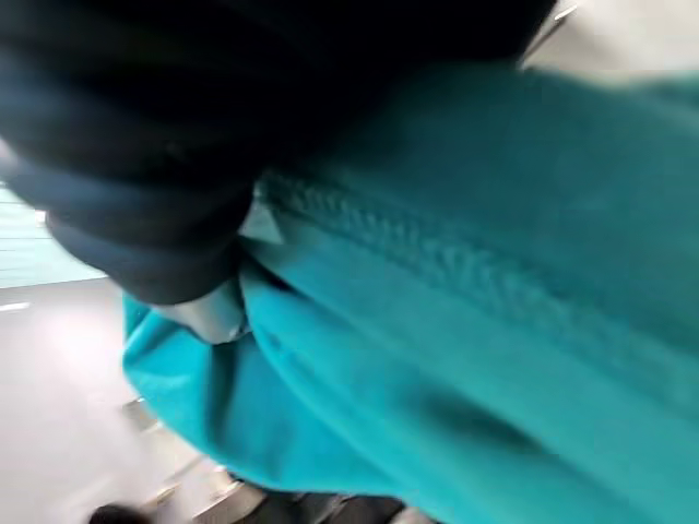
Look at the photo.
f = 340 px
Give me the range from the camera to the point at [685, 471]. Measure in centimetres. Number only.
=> 5.2
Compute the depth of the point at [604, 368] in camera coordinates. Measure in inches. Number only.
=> 2.1
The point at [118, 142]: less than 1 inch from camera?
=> Nope
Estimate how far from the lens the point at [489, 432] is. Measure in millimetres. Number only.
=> 71
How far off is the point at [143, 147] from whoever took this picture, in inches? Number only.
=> 2.1
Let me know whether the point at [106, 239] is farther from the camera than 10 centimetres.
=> Nope
